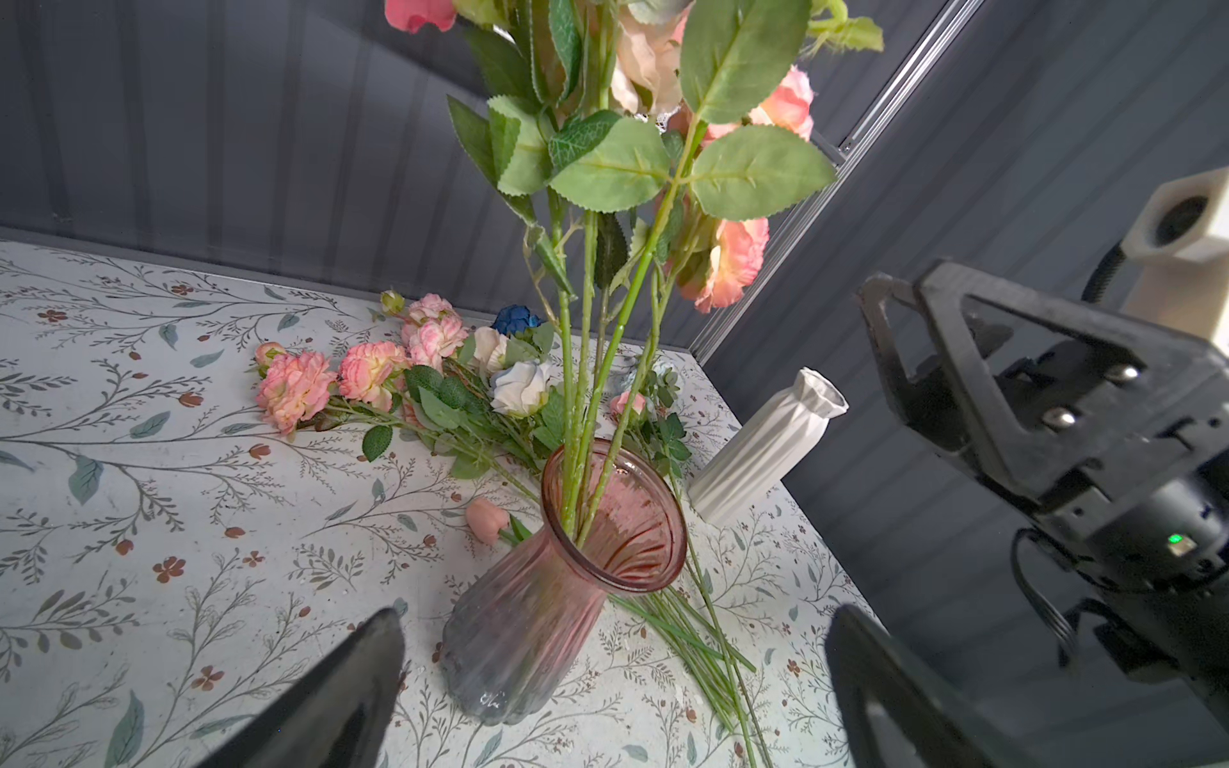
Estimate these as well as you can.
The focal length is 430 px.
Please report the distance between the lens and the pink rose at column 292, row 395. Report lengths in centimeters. roughly 37.7 centimetres
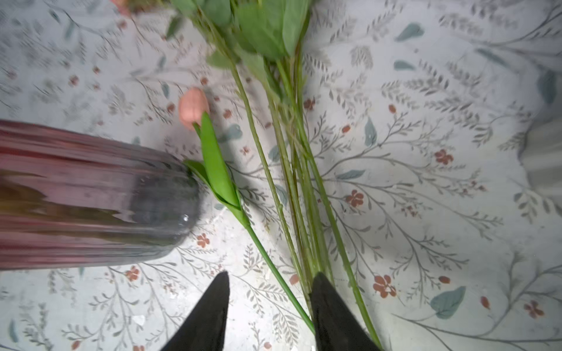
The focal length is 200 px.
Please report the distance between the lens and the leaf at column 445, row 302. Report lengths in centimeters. roughly 16.6 centimetres
